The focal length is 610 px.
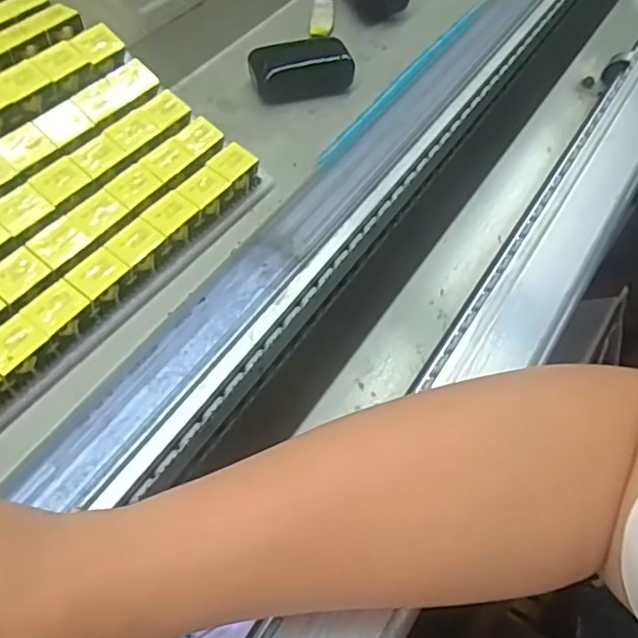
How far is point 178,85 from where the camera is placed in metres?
0.485

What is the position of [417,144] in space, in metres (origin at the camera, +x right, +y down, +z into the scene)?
(0.074, -0.131, 0.460)

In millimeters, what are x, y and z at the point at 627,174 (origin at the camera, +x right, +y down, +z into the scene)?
(228, -107, 453)

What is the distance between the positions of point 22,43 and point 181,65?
13.4cm

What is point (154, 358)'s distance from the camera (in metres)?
0.334

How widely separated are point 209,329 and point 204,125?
0.140 meters

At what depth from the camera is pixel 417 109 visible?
475mm

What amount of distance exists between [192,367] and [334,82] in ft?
0.869

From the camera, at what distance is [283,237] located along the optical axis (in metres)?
0.389

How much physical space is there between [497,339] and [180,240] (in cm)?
19.6

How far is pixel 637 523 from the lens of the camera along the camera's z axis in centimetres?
23.0

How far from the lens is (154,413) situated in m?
0.320

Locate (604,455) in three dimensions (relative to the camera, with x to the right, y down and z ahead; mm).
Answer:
(113, 54, 243)

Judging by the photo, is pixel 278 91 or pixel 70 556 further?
pixel 278 91

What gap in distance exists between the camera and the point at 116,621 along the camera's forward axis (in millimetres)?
212

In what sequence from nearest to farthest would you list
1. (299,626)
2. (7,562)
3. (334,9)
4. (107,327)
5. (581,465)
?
(7,562), (581,465), (299,626), (107,327), (334,9)

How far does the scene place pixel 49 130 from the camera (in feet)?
1.180

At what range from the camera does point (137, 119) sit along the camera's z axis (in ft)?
1.259

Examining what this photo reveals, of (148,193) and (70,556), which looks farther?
(148,193)

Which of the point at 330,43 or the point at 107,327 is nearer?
the point at 107,327

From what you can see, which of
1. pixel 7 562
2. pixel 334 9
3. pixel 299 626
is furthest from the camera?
pixel 334 9

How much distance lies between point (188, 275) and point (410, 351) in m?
0.197

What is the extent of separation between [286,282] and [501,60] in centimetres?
31.7
